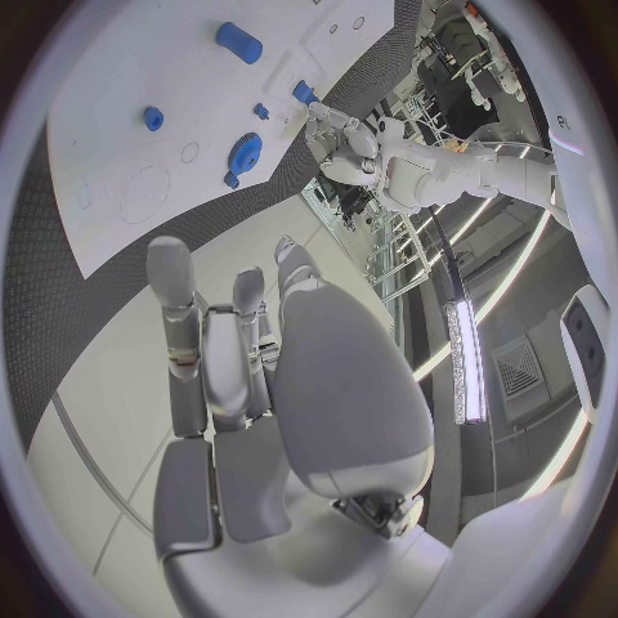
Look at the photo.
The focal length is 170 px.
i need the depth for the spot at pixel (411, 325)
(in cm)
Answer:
217.5cm
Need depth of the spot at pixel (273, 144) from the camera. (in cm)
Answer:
27.6cm
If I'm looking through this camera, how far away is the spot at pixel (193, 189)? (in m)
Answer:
0.200m
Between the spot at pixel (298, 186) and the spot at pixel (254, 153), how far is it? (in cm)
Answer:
50.0cm
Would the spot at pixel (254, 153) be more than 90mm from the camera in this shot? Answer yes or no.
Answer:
Yes
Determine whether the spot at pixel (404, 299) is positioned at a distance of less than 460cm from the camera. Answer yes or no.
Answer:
Yes
